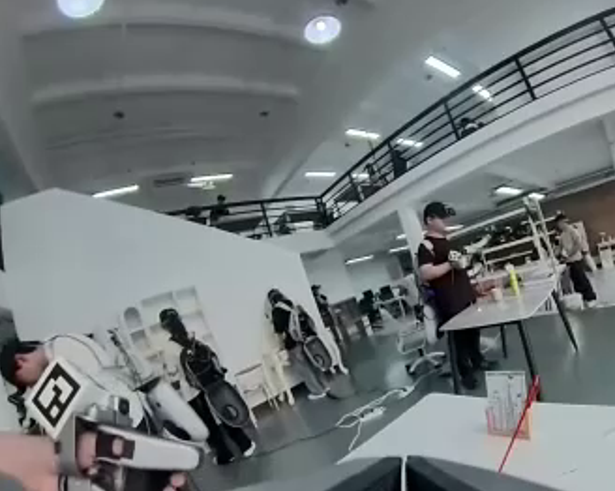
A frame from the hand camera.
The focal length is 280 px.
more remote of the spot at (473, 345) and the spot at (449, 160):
the spot at (449, 160)
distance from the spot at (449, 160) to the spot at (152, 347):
4.66 m
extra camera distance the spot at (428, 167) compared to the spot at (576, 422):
3.97 m
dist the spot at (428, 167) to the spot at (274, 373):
3.87 m
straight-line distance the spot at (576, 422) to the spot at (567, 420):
0.02 m
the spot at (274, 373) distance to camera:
3.83 m
